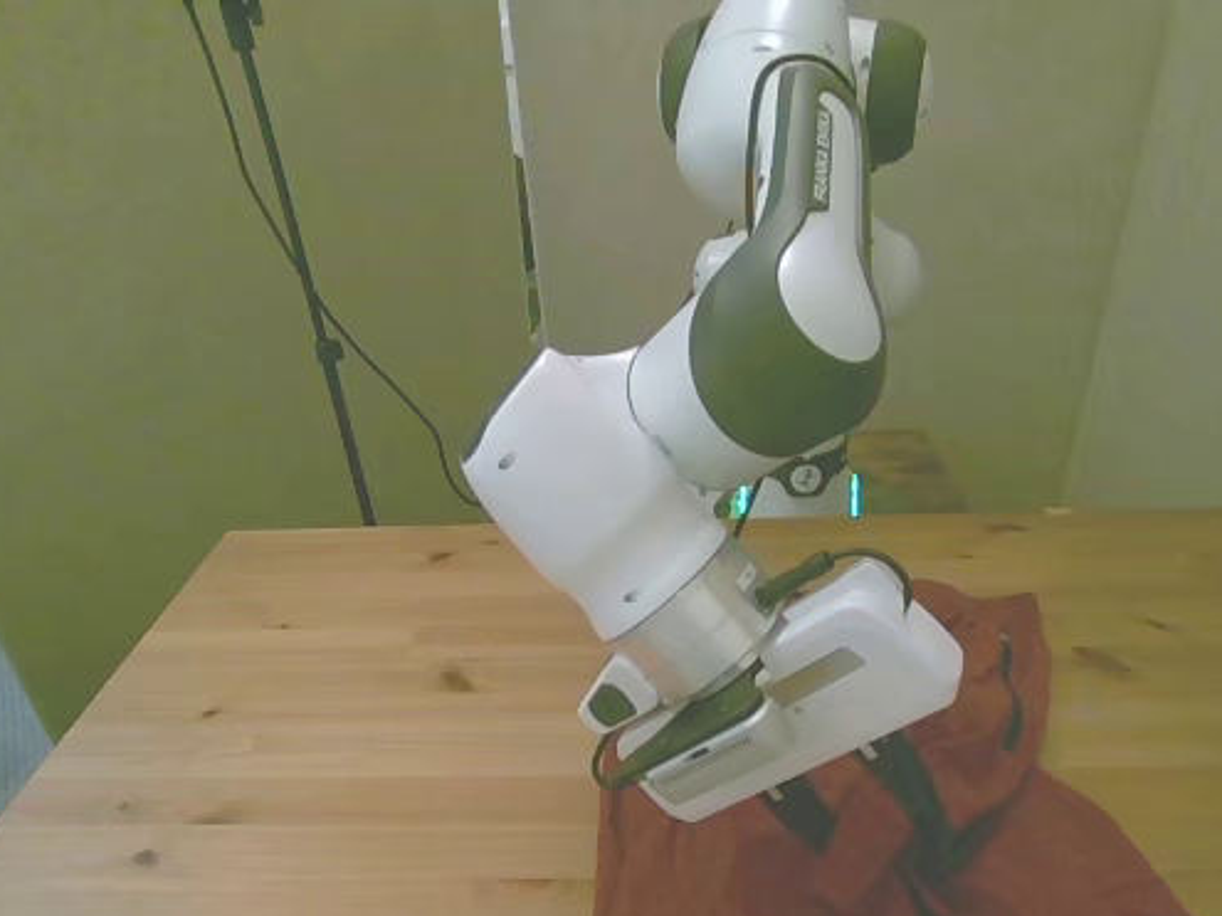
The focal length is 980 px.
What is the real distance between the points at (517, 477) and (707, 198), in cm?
27.6
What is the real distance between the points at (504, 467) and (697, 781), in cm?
21.4
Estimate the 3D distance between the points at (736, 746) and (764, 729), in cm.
2.2
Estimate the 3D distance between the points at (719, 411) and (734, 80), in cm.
23.1
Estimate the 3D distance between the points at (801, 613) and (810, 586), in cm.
1.4
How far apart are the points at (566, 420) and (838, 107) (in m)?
0.263
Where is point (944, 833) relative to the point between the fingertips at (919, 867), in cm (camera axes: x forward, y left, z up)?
-3.3, -0.4, 2.8
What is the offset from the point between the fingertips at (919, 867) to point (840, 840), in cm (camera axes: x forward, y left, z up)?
0.4, 4.4, 1.4
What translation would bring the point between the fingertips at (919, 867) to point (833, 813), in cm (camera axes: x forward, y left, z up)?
1.1, 4.7, 2.8
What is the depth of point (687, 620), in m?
0.471
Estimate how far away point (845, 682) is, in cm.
48.0
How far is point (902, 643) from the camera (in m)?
0.456
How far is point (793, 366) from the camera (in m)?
0.437
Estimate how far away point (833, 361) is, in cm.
43.9
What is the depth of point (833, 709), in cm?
49.1
